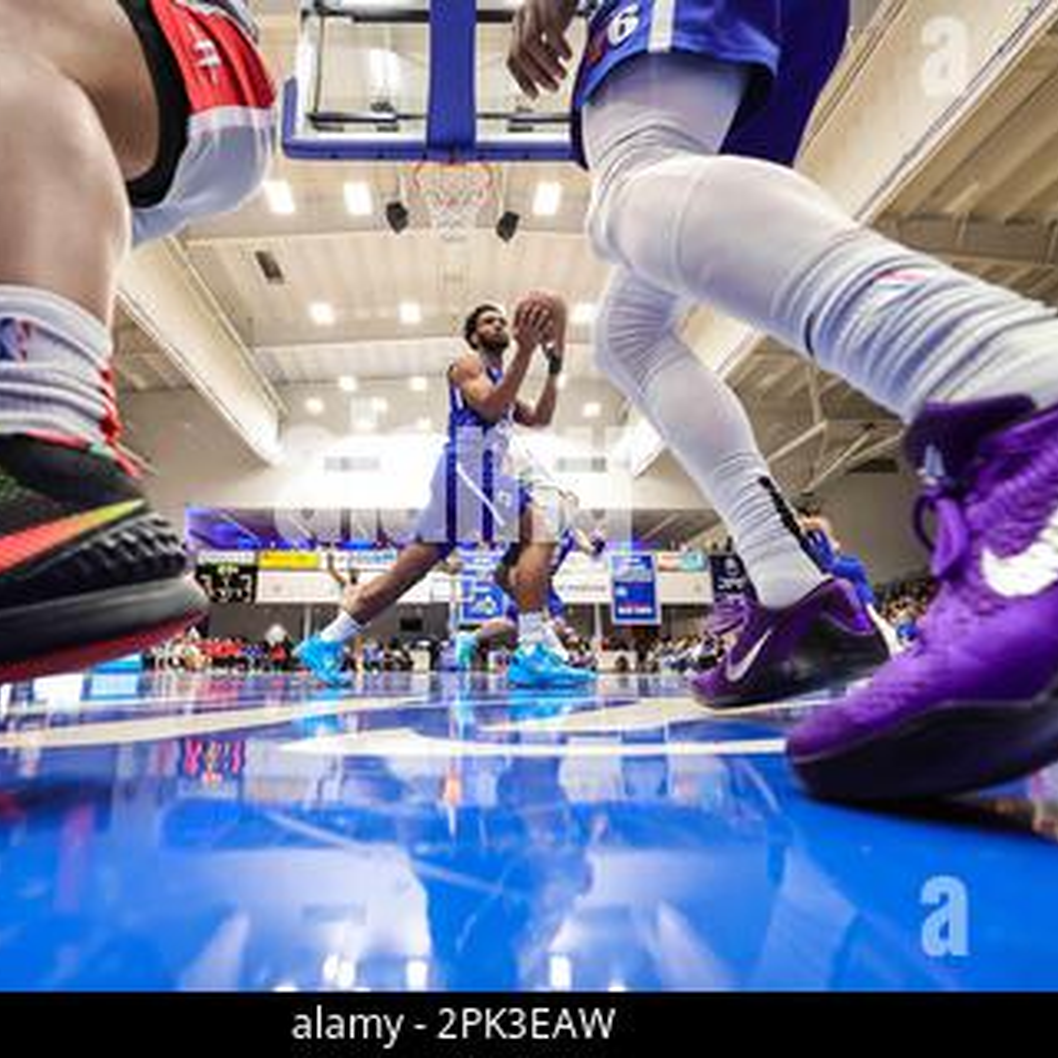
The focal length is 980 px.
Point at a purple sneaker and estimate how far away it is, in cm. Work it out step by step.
Location: (795, 649)
Edges: (692, 689), (871, 619)
Apparent size = sqrt((871 - 692)**2 + (689 - 619)**2) = 192 px
True size ~ 27.0 cm
Distance from the camera = focal length * true size / apparent size = 980 * 27.0 / 192 = 137.8 cm
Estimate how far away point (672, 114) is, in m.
1.16
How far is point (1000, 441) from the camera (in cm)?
74.5
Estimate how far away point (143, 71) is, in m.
1.07
